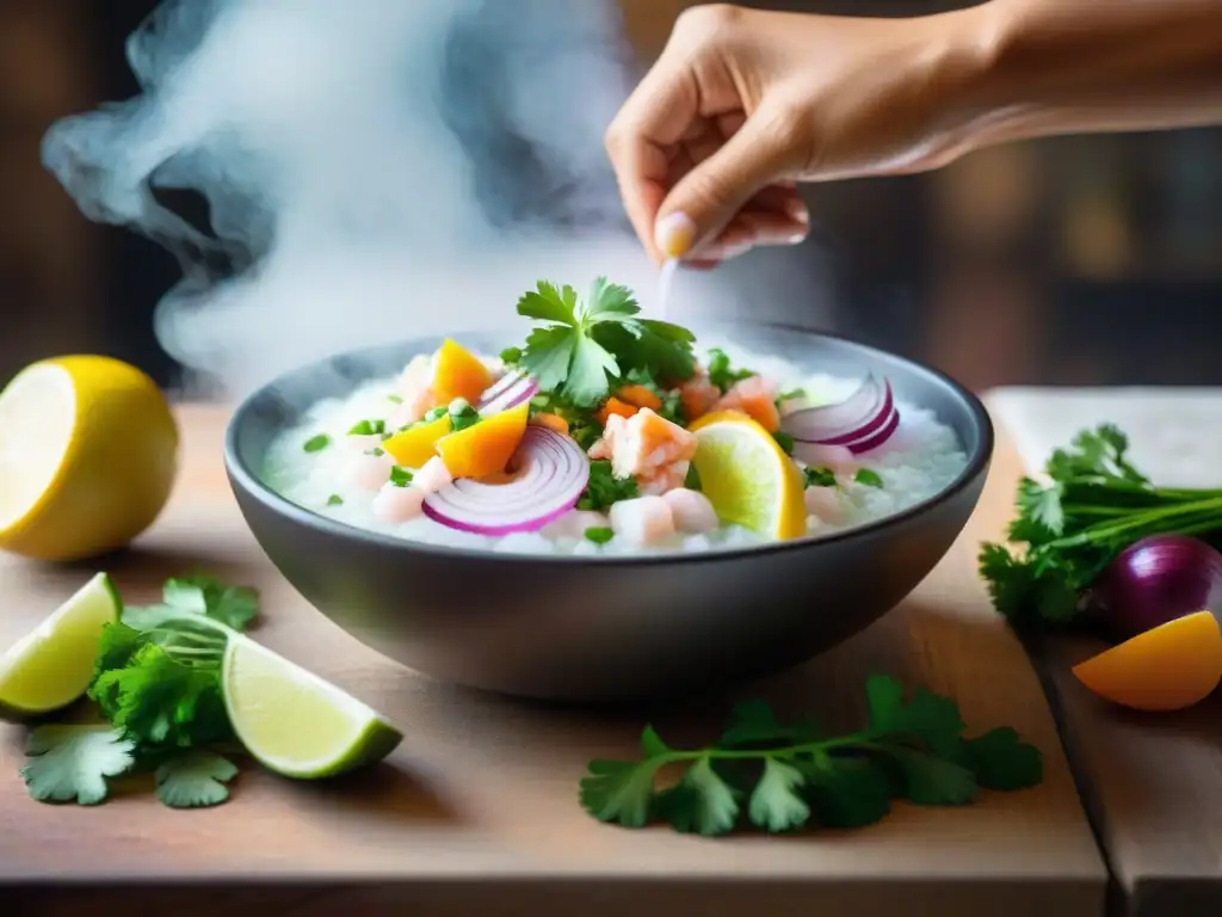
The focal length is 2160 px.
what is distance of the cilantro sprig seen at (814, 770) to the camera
58.2 cm.
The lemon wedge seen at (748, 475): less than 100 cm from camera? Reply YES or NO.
YES
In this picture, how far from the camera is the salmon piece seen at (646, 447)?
That's 60.9 cm.
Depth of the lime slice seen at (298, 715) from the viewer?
The camera is 60.0 cm from the lime slice seen at (298, 715).
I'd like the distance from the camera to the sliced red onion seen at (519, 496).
I'd say 60.2 cm.
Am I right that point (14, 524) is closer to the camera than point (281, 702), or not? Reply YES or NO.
NO
